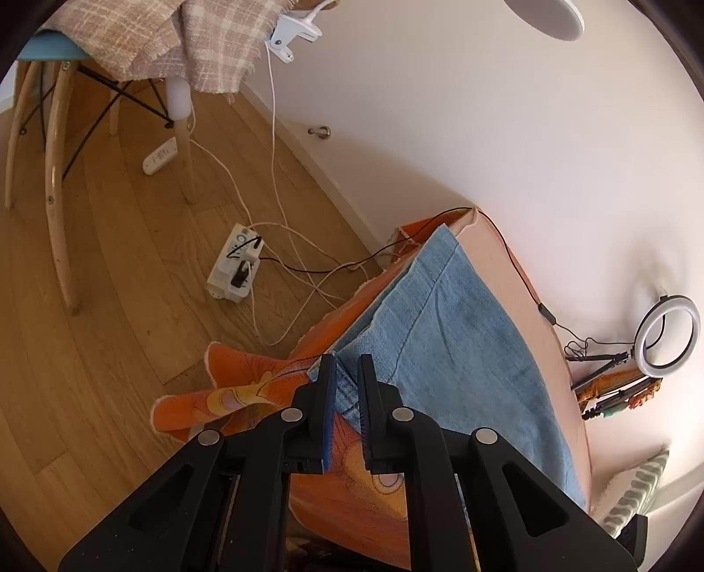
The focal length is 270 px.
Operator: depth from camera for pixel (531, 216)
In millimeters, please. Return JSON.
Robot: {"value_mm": 481}
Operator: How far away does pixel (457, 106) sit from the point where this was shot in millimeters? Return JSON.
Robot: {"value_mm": 461}
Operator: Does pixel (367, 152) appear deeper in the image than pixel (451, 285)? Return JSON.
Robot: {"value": true}
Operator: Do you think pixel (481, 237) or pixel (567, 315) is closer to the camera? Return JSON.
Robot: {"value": "pixel (481, 237)"}
